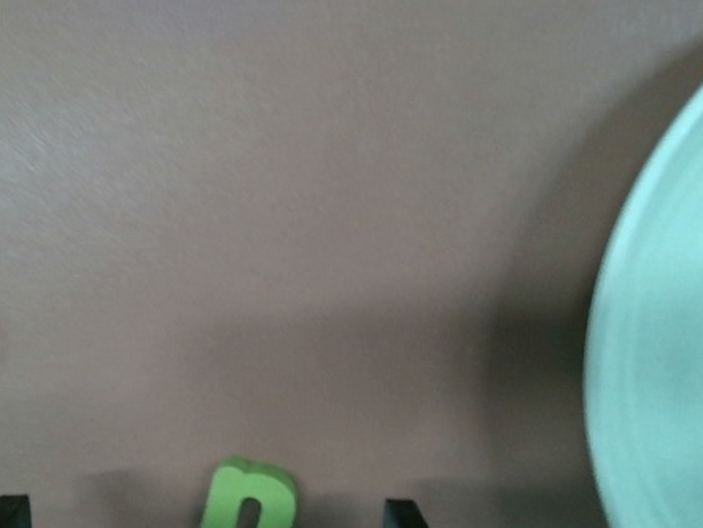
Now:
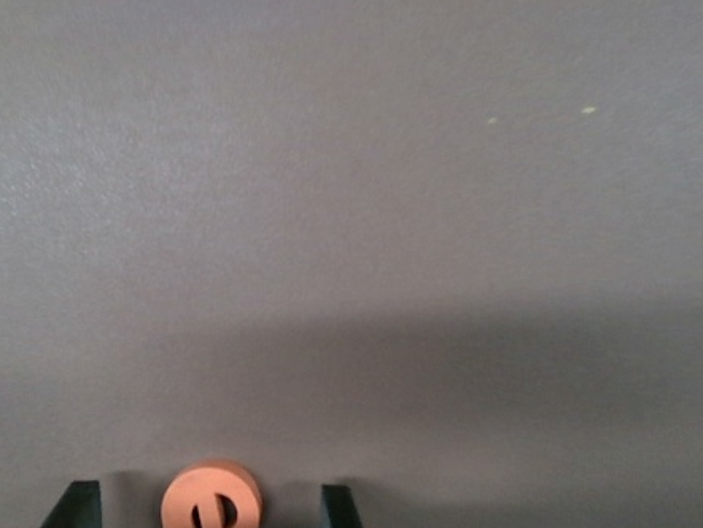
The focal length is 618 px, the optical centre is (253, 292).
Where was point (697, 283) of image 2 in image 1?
[349, 91]
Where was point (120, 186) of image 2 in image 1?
out of view
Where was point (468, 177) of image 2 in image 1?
[129, 9]
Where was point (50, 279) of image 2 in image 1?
out of view
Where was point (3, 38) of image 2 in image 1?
out of view
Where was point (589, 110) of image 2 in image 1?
out of view
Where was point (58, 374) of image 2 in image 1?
out of view
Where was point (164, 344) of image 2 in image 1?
out of view
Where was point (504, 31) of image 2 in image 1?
out of view
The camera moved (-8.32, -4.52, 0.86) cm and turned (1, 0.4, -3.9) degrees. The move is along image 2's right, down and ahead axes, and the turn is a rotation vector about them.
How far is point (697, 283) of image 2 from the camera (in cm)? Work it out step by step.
Same point in image 1: (349, 91)
Lens distortion: small
Corrected for the turn = (349, 91) rotated by (-1, -0.4, 3.9) degrees = (357, 110)
Disparity in x = 357 - 697 = -340 px
Pixels from centre = 357 - 253 = 104 px
Depth = (focal length * move right - pixels from centre * move ahead) / disparity = (618 * (-8.32) - 104 * 0.86) / (-340) = (-5141.76 - 89.44) / (-340) = -5231.2 / (-340) = 15.4 cm
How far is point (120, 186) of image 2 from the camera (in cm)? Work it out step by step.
Same point in image 1: out of view, so can't triangulate
Estimated depth ≈ 16.2 cm
